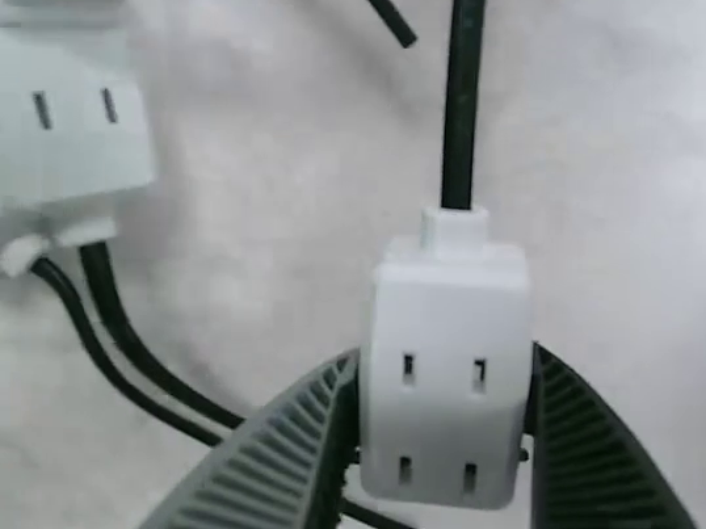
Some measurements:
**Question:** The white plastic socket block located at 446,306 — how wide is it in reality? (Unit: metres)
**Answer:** 0.031 m.

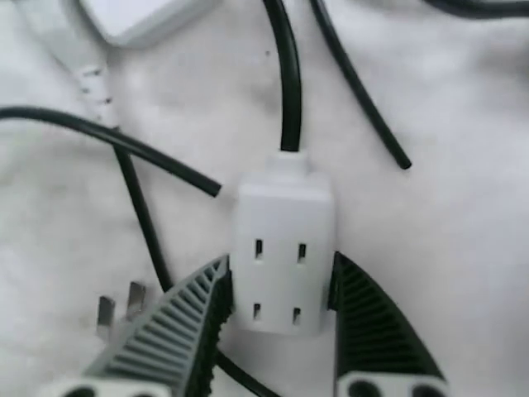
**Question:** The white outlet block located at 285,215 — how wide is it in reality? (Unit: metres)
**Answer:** 0.028 m.

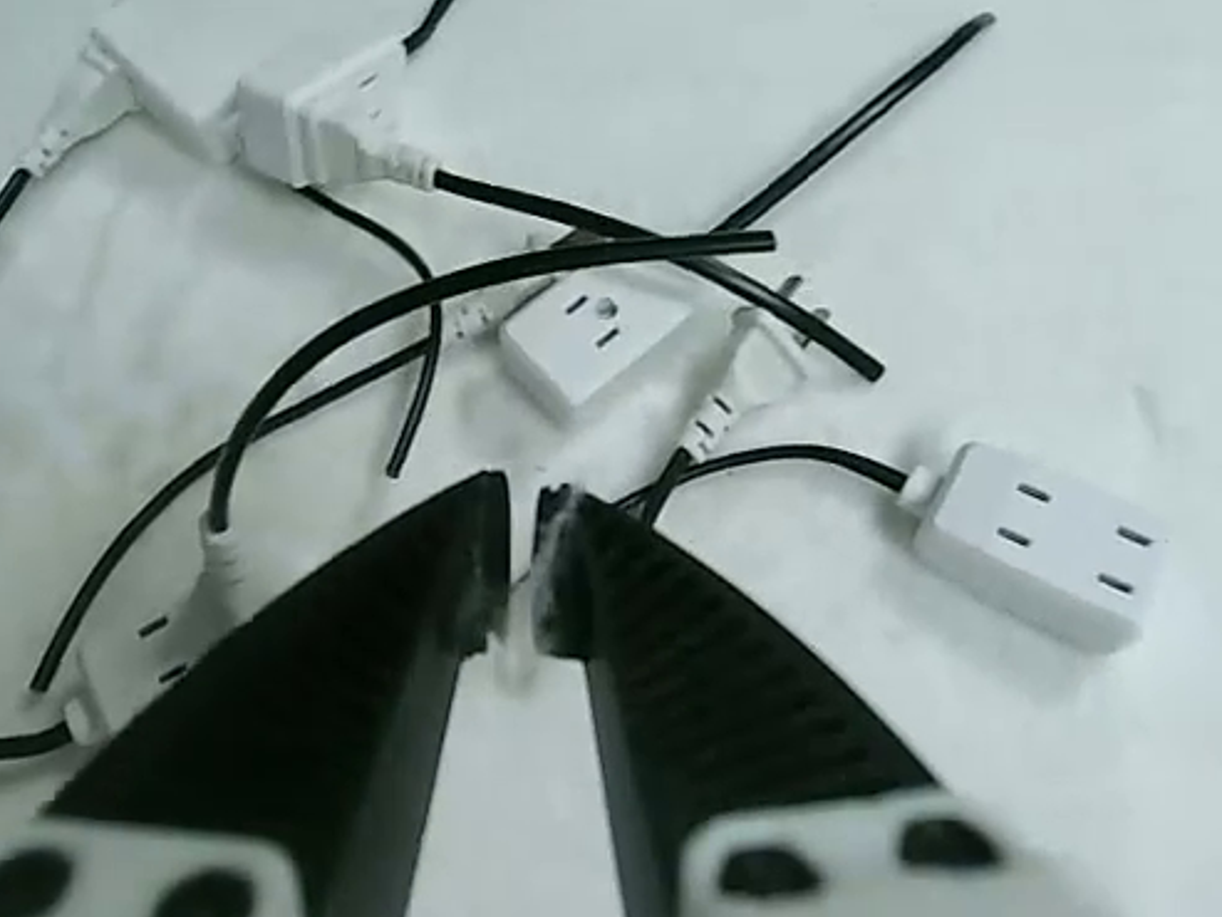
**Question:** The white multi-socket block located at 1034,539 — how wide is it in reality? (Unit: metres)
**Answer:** 0.032 m.

